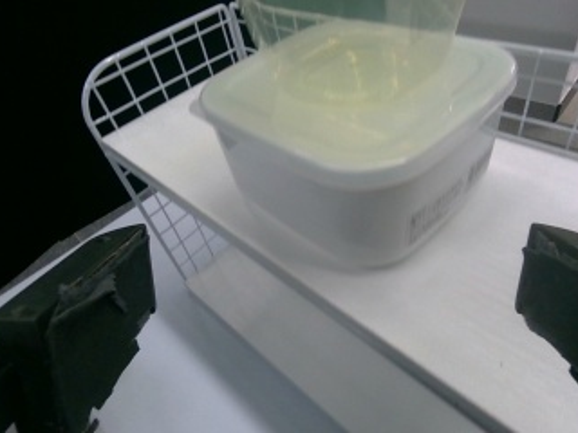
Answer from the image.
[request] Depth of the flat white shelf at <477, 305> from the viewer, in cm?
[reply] 15
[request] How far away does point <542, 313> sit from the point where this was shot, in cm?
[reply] 8
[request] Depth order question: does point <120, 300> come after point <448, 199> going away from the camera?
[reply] nope
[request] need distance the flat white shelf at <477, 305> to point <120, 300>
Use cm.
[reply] 13
